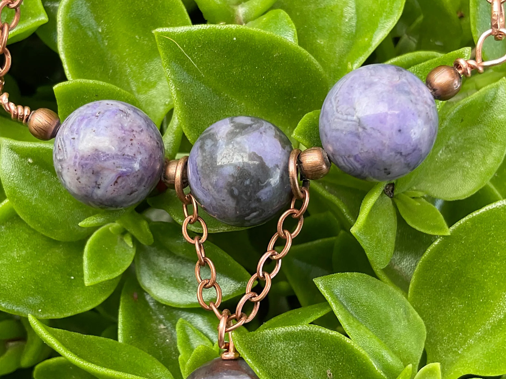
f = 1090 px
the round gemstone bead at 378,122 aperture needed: 1.5 cm
